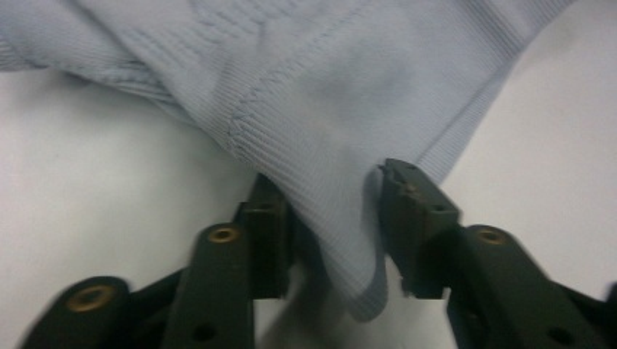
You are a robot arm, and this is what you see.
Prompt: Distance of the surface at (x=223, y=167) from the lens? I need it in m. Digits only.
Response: 0.108

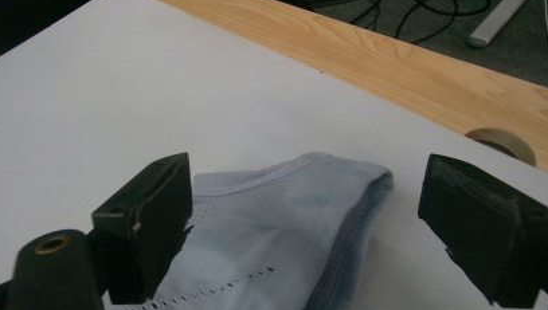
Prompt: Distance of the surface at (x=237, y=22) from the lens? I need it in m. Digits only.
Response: 0.381

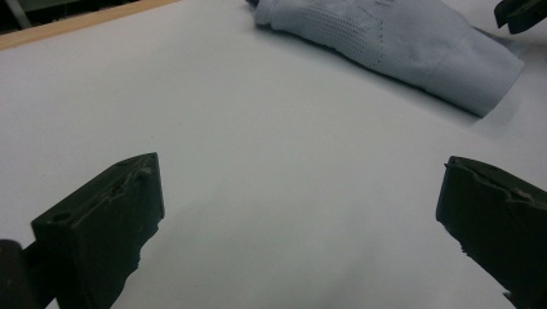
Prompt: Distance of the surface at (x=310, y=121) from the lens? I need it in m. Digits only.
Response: 0.230

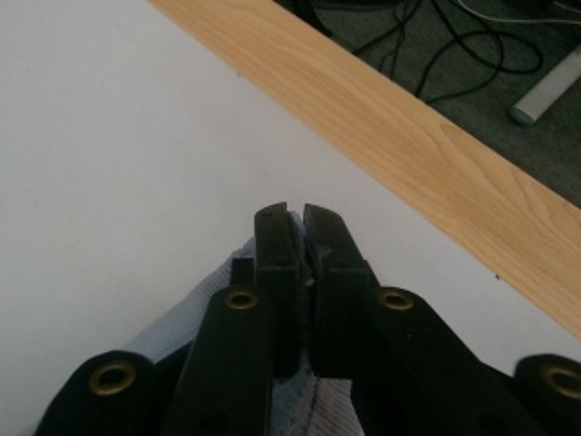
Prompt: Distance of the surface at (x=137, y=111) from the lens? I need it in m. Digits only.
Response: 0.243

